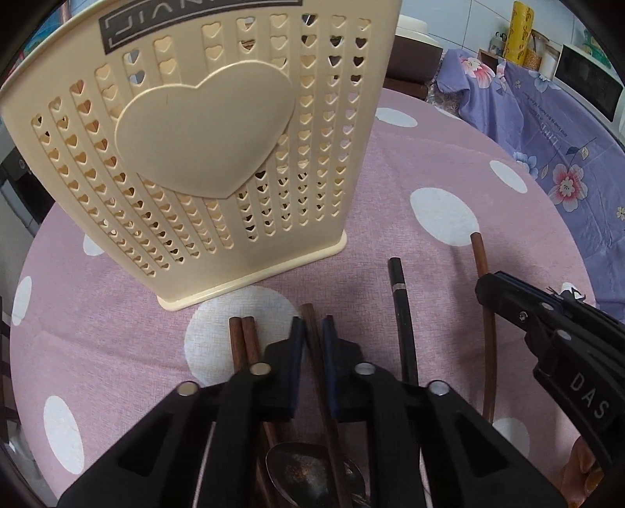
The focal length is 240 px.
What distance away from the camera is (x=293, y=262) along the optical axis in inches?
5.69

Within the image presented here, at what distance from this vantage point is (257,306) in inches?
5.30

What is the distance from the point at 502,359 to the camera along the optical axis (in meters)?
0.115

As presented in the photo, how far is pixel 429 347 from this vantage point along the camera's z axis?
4.84 inches

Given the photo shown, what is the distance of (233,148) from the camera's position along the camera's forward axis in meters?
0.068

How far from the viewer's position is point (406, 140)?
0.247 metres

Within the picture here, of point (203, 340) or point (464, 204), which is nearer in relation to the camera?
point (203, 340)

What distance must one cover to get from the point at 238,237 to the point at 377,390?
8.6cm

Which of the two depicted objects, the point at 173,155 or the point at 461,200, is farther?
the point at 461,200

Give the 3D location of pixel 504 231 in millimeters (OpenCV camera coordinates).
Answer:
(187, -30, 176)

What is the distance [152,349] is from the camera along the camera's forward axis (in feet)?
0.381

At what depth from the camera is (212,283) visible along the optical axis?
13.0 cm

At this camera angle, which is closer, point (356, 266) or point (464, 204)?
point (356, 266)

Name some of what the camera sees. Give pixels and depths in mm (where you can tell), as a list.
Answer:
- cream perforated utensil holder (203, 156): 65 mm
- metal spoon (300, 476)
- brown wooden chopstick (313, 331): 122 mm

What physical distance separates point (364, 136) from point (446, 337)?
0.121 meters

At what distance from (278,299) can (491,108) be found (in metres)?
0.734

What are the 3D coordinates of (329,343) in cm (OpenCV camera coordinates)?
(0.7, 3.2, 9.1)

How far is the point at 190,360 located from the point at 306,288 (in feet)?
0.269
